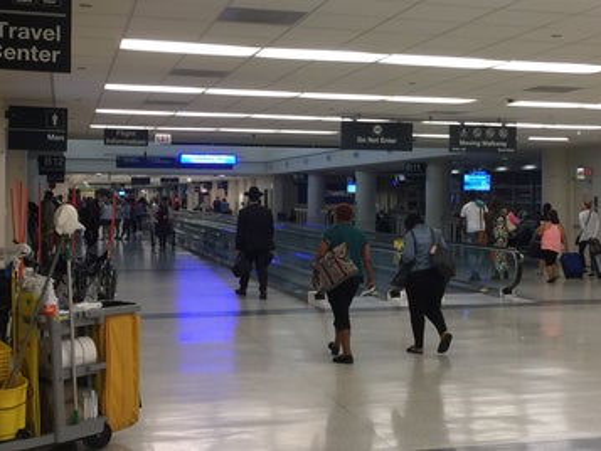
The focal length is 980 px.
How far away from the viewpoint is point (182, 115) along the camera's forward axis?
17128 millimetres

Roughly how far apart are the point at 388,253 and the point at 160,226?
14317 mm

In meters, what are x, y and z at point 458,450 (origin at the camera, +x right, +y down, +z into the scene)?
(0.96, 1.37, 5.90)

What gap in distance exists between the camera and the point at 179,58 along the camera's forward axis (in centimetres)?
1020

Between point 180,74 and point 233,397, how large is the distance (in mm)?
5099

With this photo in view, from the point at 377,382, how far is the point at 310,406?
110 centimetres

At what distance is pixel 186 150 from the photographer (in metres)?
35.3

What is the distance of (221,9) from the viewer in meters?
7.70

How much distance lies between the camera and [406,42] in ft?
29.5

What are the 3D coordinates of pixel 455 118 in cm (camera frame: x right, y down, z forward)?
(272, -188, 1706)

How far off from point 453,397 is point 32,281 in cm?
328

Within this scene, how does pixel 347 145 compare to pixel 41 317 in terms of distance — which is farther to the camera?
pixel 347 145

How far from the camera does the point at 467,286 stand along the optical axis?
653 inches

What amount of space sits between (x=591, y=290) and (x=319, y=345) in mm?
8401

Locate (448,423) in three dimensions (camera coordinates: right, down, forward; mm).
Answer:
(1014, 1357, 6659)

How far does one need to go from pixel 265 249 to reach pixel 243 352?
507 centimetres

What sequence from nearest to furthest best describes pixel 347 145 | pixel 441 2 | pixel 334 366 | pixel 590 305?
pixel 441 2
pixel 334 366
pixel 590 305
pixel 347 145

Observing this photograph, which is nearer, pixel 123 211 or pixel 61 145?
pixel 61 145

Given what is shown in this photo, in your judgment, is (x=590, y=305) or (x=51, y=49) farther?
(x=590, y=305)

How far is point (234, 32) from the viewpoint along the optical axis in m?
8.68

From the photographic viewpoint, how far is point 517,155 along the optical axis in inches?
1168

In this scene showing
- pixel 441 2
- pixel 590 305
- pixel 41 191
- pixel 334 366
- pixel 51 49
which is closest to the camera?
pixel 51 49

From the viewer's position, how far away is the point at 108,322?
19.3 feet
